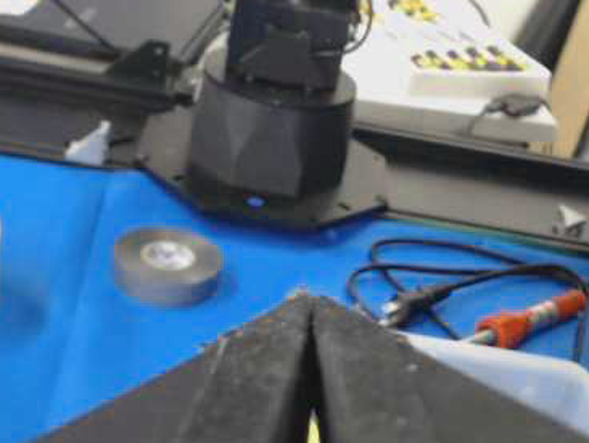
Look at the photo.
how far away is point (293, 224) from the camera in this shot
74.2 cm
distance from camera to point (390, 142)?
92.0 cm
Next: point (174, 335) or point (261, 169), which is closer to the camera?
point (174, 335)
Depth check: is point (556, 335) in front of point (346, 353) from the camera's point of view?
no
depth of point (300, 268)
71.4 cm
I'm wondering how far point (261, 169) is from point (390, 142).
19.6 cm
